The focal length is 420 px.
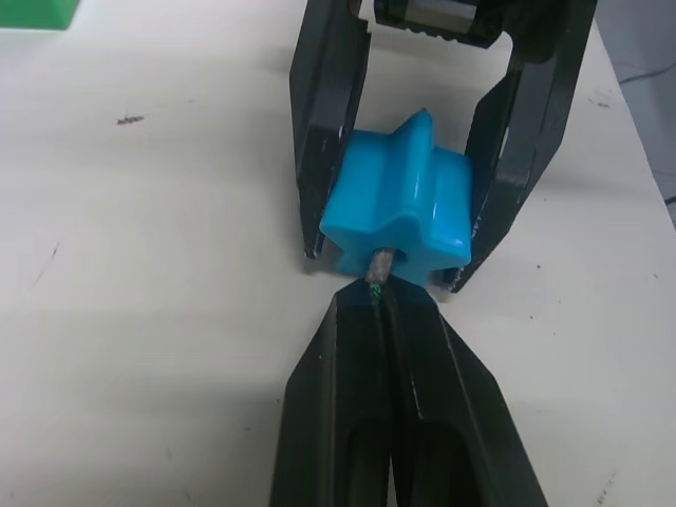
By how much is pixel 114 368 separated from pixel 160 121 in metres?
0.07

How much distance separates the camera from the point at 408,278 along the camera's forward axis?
0.10 meters

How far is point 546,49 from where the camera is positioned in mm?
83

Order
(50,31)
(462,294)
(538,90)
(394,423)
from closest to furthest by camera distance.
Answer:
(394,423) → (538,90) → (462,294) → (50,31)

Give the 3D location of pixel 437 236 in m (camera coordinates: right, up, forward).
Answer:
(0.020, 0.003, 0.085)

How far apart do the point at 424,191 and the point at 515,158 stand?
2.0 centimetres

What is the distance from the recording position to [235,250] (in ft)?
0.34

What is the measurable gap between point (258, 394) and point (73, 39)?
0.451ft

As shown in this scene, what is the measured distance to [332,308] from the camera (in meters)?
0.08

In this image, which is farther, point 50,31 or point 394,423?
point 50,31

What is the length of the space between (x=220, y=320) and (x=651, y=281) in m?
0.11

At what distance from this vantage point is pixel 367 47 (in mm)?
89

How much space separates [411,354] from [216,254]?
0.06 meters

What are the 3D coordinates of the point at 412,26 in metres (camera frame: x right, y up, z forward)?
(0.020, 0.061, 0.112)

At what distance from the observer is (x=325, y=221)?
86 millimetres

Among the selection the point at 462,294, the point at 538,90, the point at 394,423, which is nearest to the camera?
the point at 394,423

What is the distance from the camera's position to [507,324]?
4.02 inches

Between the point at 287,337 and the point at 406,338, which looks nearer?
the point at 406,338

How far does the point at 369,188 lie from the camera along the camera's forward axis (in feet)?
0.29

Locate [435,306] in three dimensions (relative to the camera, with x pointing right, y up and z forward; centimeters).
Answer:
(1.9, -1.1, 8.2)

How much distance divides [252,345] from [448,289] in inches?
1.95

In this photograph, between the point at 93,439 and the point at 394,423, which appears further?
the point at 93,439

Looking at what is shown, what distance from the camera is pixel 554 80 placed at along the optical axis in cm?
8.3
